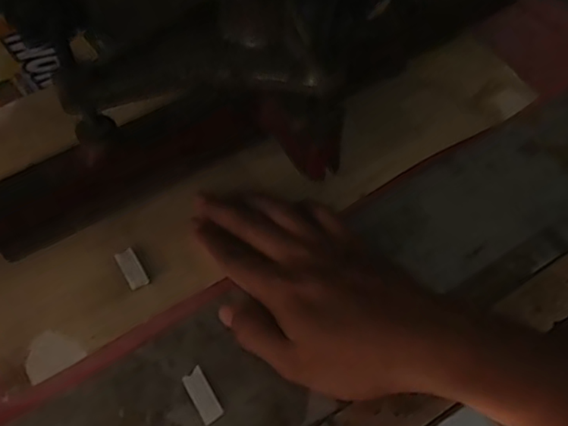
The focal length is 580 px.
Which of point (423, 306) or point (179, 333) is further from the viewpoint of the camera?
point (179, 333)

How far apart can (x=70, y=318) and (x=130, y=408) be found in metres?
0.070

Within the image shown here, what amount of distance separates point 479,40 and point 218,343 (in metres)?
0.358

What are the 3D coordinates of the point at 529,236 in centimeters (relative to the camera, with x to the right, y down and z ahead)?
(17.3, 1.7, 40.0)

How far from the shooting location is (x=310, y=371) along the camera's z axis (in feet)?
1.070

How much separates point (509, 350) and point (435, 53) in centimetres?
28.4

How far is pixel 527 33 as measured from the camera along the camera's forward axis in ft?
1.733

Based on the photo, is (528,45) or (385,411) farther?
(528,45)

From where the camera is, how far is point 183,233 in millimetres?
396

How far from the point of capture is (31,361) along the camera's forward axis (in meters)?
0.357

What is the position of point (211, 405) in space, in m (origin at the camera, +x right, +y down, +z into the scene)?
(-0.040, 0.108, 0.335)

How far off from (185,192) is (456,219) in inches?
7.58

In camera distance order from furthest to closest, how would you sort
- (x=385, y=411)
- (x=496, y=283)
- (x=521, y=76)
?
(x=521, y=76), (x=496, y=283), (x=385, y=411)

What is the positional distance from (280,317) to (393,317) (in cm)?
6.4

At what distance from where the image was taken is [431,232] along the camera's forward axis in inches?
15.81

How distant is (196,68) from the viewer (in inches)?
13.00

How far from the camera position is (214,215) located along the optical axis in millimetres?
396

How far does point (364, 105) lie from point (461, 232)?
132 millimetres

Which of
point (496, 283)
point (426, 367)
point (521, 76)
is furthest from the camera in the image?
point (521, 76)

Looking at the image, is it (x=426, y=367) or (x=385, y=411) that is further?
(x=385, y=411)

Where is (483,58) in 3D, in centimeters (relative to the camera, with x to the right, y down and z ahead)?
(17.8, -13.7, 50.5)

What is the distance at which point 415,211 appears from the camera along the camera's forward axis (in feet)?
1.351

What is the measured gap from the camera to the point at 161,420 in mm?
338
